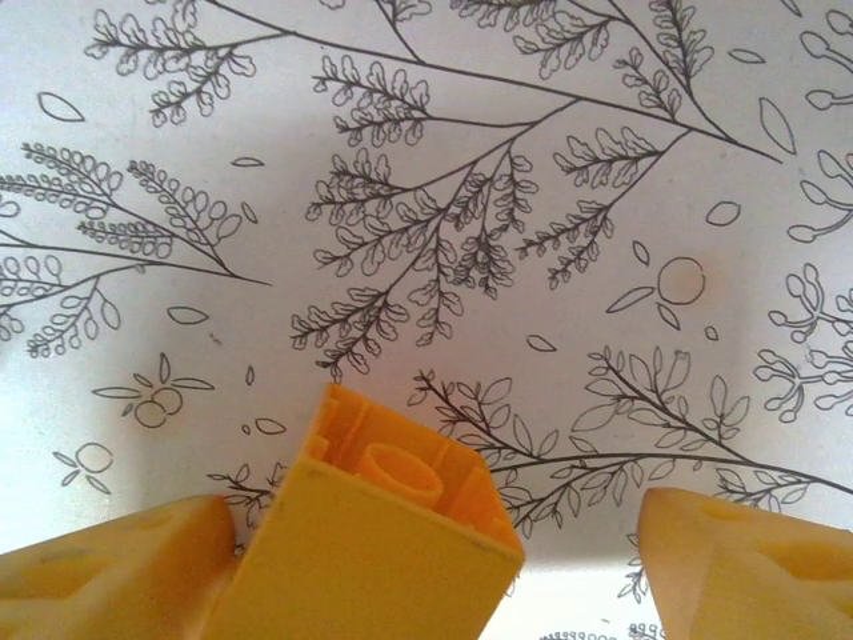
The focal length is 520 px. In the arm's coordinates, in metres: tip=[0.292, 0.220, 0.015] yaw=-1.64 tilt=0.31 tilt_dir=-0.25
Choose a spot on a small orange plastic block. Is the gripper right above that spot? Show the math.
Small orange plastic block: pixel (387, 539)
Where the gripper would land: (437, 518)
Error right in the image ~ -0.008 m
Error up in the image ~ 0.013 m, ignoring height (the point only appears below the landing spot because of the viewpoint)
Image right, in the arm's axes = (cos(yaw), sin(yaw)) = (cos(-1.64), sin(-1.64)) = (-0.069, -0.998)
Image up, in the arm's axes = (-sin(yaw), cos(yaw)) = (0.998, -0.069)
Move = error right * image right + error up * image up = -0.008 * (-0.069, -0.998) + 0.013 * (0.998, -0.069) = (0.014, 0.007) m
Goal = tip + move = (0.292, 0.220) + (0.014, 0.007) = (0.306, 0.227) m
Distance to move = sqrt(0.014**2 + 0.007**2) = 0.016 m
Lined up (within 0.02 m)? 0.016 < 0.02, so yes
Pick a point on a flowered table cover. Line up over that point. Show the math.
Flowered table cover: pixel (549, 223)
Where the gripper would land: (437, 518)
Error right in the image ~ 0.019 m
Error up in the image ~ 0.051 m
Image right, in the arm's axes = (cos(yaw), sin(yaw)) = (cos(-1.64), sin(-1.64)) = (-0.069, -0.998)
Image up, in the arm's axes = (-sin(yaw), cos(yaw)) = (0.998, -0.069)
Move = error right * image right + error up * image up = 0.019 * (-0.069, -0.998) + 0.051 * (0.998, -0.069) = (0.050, -0.022) m
Goal = tip + move = (0.292, 0.220) + (0.050, -0.022) = (0.342, 0.198) m
Distance to move = sqrt(0.050**2 + (-0.022)**2) = 0.055 m
Lined up before moving (within 0.02 m)? 0.055 >= 0.02, so no
